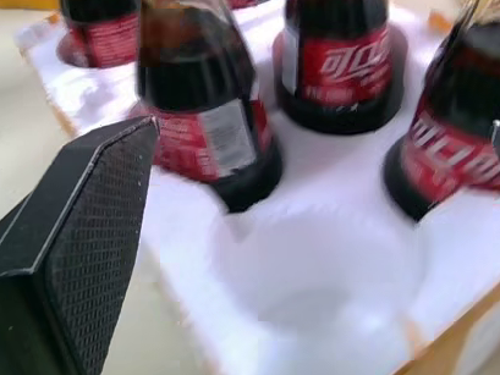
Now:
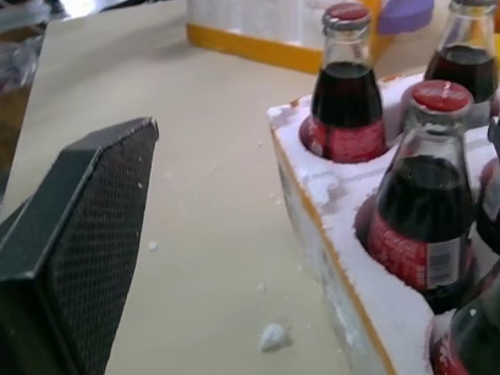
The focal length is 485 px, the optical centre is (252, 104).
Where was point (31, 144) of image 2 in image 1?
out of view
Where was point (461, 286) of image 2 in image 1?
[264, 165]
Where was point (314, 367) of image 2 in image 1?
[128, 324]
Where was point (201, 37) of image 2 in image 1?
out of view
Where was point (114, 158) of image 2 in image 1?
on the gripper
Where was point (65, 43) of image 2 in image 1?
out of view
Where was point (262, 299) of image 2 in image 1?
hidden
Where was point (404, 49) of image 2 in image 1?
out of view
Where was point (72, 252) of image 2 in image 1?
on the gripper
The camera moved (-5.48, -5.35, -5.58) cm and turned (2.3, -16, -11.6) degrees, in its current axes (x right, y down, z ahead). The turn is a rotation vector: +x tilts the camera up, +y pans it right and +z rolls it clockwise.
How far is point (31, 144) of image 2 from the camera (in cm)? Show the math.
Same point in image 1: out of view, so can't triangulate
Depth ≈ 51.1 cm
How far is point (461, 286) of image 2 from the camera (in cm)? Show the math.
Same point in image 1: (264, 165)
Lens distortion: small
Without the rotation = (264, 165) rotated by (-2.3, 16, 11.6) degrees = (388, 203)
Parallax in y = 203 - 286 = -83 px
Pixels from centre = 203 - 104 = 99 px
Depth = (focal length · move down - pixels from centre · move ahead) / parallax = (485 · (-5.35) - 99 · (-5.58)) / (-83) = (-2594.75 - (-552.42)) / (-83) = -2042.33 / (-83) = 24.6 cm
